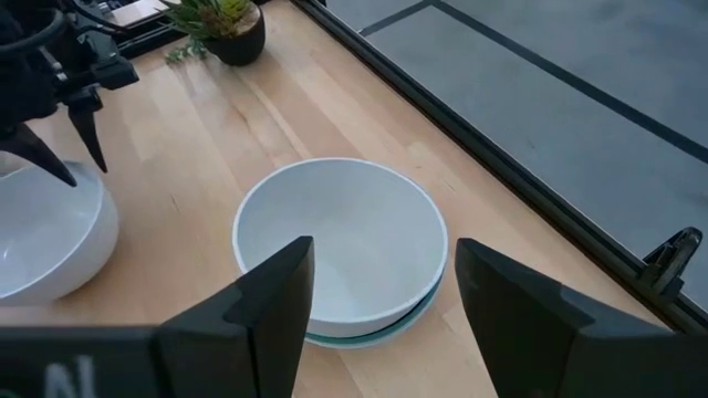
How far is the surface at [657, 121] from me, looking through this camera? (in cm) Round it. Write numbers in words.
one hundred fifty-seven centimetres
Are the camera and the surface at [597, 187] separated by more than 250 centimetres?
no
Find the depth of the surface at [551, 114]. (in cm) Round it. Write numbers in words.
one hundred sixty-five centimetres
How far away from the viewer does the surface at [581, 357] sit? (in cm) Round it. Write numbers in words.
six centimetres
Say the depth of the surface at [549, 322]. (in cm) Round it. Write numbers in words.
six centimetres
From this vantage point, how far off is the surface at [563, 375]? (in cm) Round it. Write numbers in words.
six centimetres
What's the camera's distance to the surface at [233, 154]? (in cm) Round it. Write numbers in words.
forty-six centimetres
